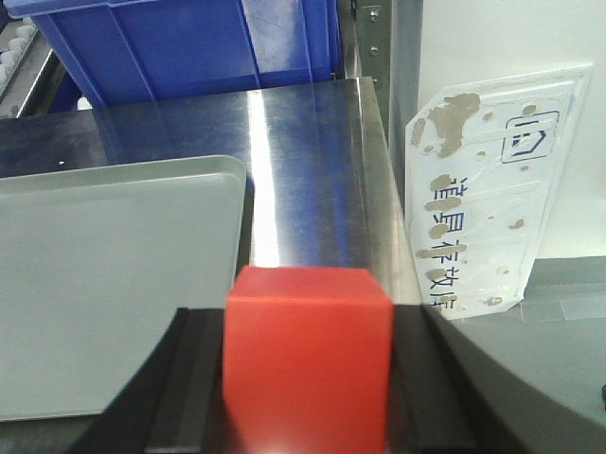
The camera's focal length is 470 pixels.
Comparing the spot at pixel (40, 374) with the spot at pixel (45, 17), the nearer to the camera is the spot at pixel (40, 374).
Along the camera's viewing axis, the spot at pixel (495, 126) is 82 cm out.
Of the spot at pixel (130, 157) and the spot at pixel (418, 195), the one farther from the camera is the spot at pixel (418, 195).
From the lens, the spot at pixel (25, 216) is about 44 cm away.
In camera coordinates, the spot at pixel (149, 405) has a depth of 8 cm.
